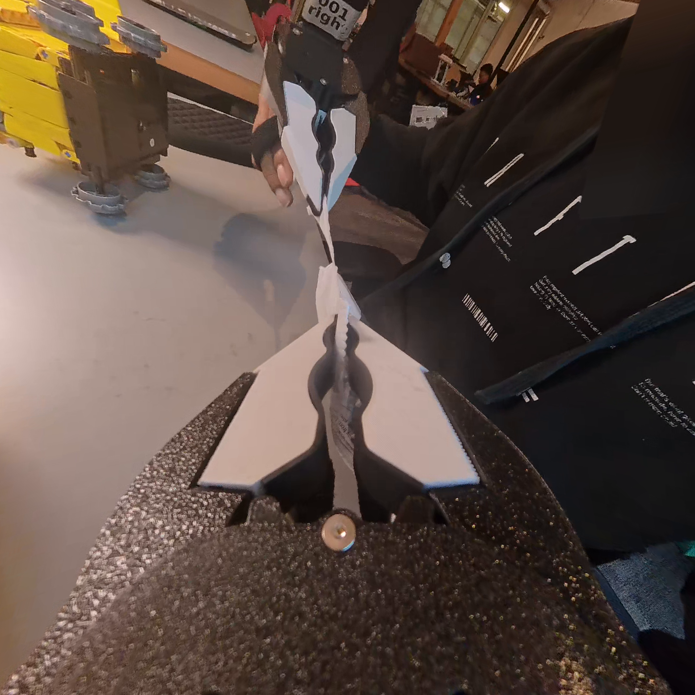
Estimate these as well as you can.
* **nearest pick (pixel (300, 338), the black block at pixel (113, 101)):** pixel (300, 338)
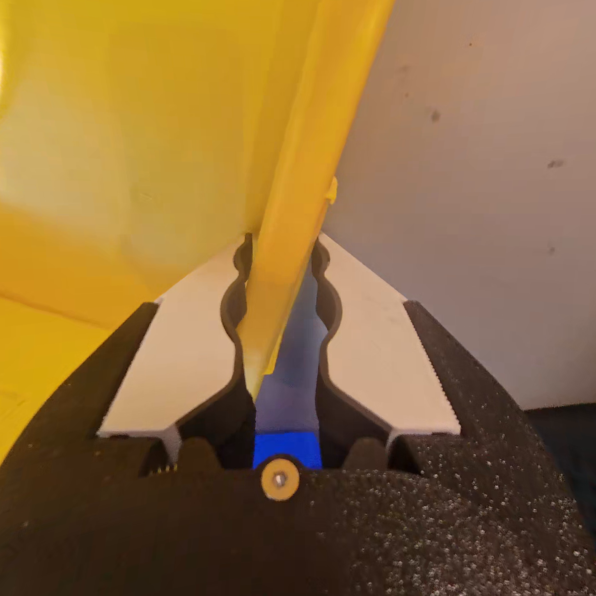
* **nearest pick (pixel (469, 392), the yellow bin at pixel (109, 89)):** pixel (469, 392)
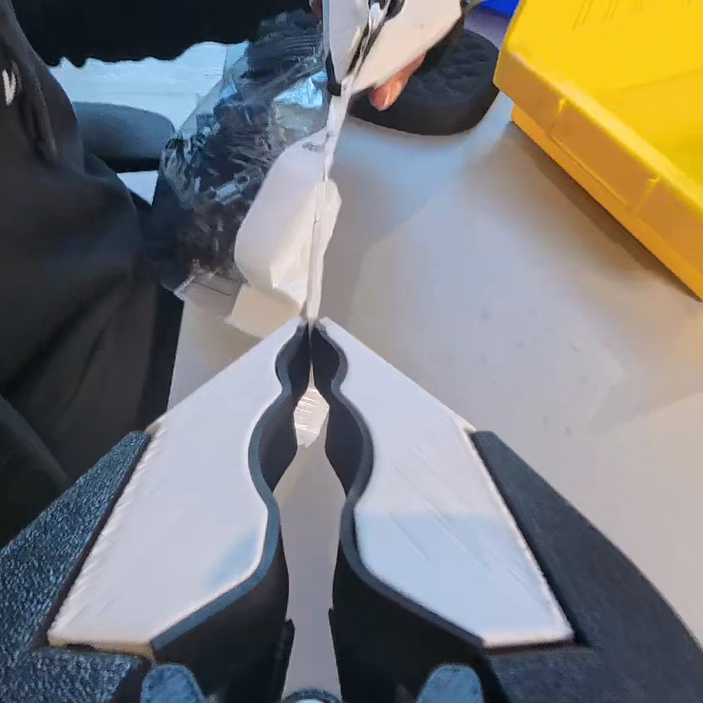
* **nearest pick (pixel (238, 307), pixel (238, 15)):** pixel (238, 307)
